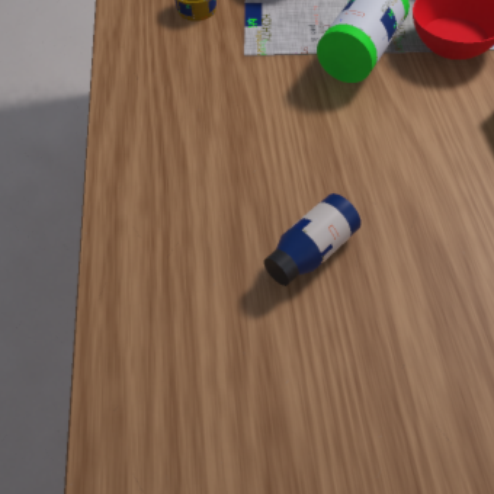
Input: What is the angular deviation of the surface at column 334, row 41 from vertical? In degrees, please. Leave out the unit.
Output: 0
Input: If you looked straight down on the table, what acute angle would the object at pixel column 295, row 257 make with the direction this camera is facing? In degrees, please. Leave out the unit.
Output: 50
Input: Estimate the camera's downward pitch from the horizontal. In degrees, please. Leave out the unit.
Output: 54
